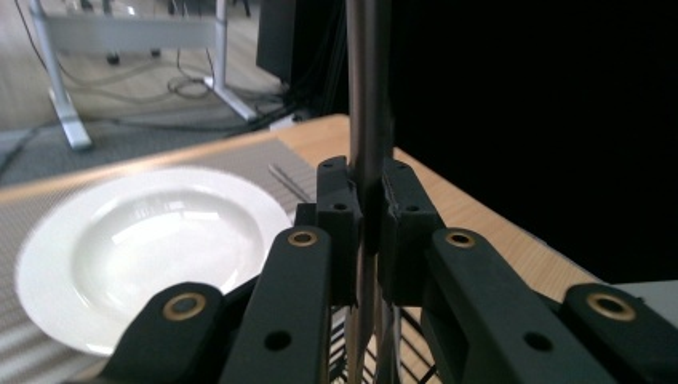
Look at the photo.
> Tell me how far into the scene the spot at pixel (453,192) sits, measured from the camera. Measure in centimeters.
Depth: 51.6cm.
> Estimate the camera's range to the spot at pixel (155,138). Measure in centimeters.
Looks like 154.6cm.
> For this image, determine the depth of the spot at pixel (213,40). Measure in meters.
Depth: 1.831m.
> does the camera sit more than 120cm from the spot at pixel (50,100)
yes
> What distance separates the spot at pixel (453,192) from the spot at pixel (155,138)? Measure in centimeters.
Around 144.8cm.
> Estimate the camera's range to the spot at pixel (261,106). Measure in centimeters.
Roughly 197.7cm from the viewpoint.
